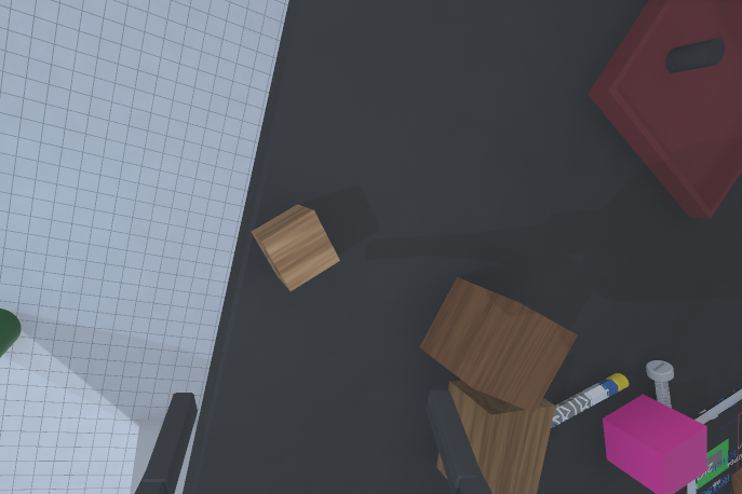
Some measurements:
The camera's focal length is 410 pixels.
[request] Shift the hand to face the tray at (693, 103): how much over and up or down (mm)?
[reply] About 239 mm to the right and 50 mm up.
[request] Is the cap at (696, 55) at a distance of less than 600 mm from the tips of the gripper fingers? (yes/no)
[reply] yes
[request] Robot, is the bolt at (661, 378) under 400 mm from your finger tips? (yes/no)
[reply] yes
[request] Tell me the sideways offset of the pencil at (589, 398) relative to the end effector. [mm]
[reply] It's 189 mm to the right.
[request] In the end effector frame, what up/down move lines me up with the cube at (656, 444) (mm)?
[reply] Roughly 148 mm down.
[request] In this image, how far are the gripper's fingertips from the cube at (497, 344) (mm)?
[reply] Distance is 114 mm.
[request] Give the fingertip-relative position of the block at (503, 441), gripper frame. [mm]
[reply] Go 104 mm to the right, 103 mm down and 60 mm forward.
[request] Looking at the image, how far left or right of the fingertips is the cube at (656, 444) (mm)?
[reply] 228 mm to the right, approximately.
